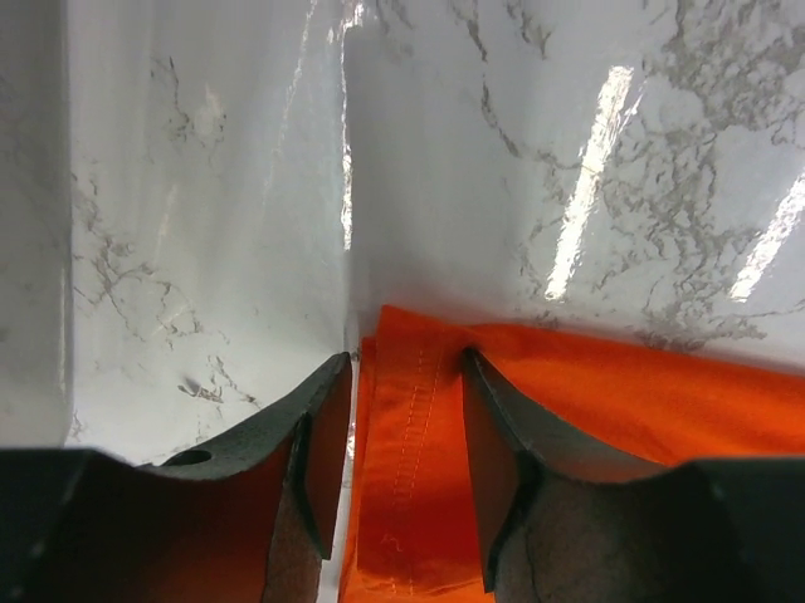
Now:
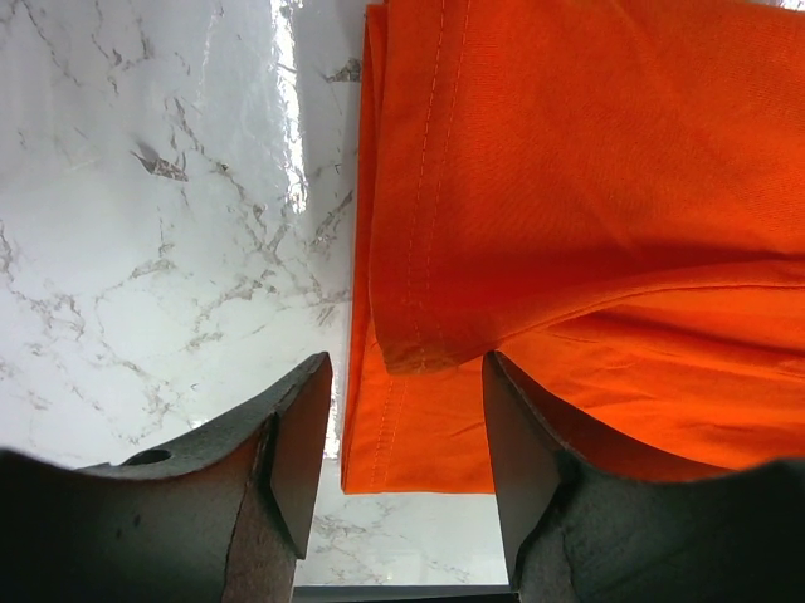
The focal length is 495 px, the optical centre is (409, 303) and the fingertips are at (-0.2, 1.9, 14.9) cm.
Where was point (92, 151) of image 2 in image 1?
[149, 378]
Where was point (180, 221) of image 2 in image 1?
[214, 425]
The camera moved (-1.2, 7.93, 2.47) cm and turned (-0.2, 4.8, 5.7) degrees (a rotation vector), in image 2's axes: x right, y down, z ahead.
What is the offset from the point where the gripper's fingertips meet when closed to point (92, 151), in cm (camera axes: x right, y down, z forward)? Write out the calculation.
In image 1: (149, 378)
Lens distortion: small
Corrected for the turn = (149, 378) rotated by (0.2, -4.8, -5.7) degrees = (103, 409)
Parallax in y = 409 - 151 = 258 px
Pixels from centre = 409 - 303 = 106 px
Depth = (focal length × move down - pixels from centre × move ahead) / parallax = (495 × 7.93 - 106 × 2.47) / 258 = (3925.35 - 261.82) / 258 = 3663.53 / 258 = 14.2 cm
Right of the camera = (x - centre x) × depth / focal length = (92 - 409) × 14.2 / 495 = -9.1 cm
Down from the camera = (y - centre y) × depth / focal length = (151 - 303) × 14.2 / 495 = -4.4 cm
From the fingertips = (right, down, depth) - fingertips = (-9.1, -4.4, 14.2) - (-0.2, 1.9, 14.9) = (-8.9, -6.3, -0.7) cm
Between the fingers? no
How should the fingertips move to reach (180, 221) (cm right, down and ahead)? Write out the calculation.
In image 1: (214, 425)
Lens distortion: small
Corrected for the turn = (214, 425) rotated by (0.2, -4.8, -5.7) degrees = (178, 449)
Parallax in y = 449 - 221 = 228 px
Pixels from centre = 449 - 303 = 146 px
Depth = (focal length × move down - pixels from centre × move ahead) / parallax = (495 × 7.93 - 146 × 2.47) / 228 = (3925.35 - 360.62) / 228 = 3564.73 / 228 = 15.6 cm
Right of the camera = (x - centre x) × depth / focal length = (180 - 409) × 15.6 / 495 = -7.2 cm
Down from the camera = (y - centre y) × depth / focal length = (221 - 303) × 15.6 / 495 = -2.6 cm
From the fingertips = (right, down, depth) - fingertips = (-7.2, -2.6, 15.6) - (-0.2, 1.9, 14.9) = (-7.0, -4.5, 0.7) cm
Between the fingers? no
